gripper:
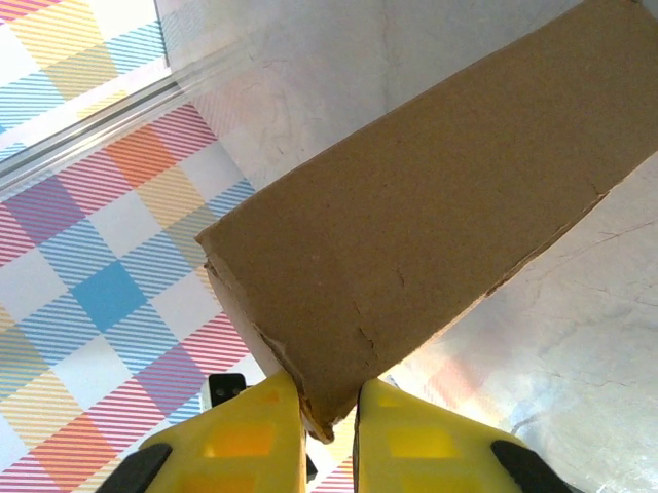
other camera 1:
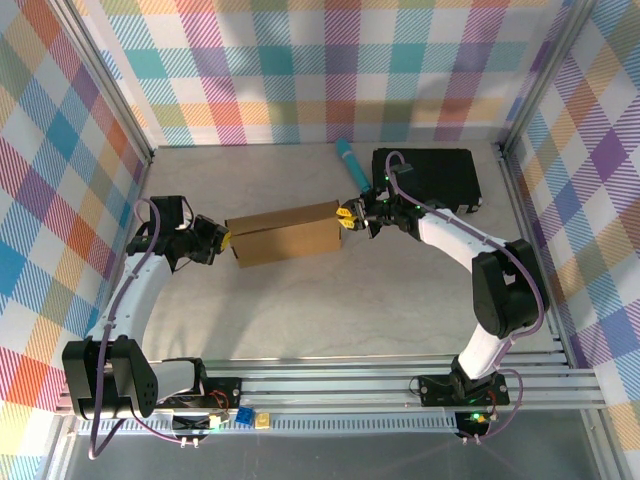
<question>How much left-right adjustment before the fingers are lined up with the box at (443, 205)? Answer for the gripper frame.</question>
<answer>2.9 centimetres to the right.</answer>
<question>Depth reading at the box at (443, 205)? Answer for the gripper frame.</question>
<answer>10.4 centimetres.</answer>
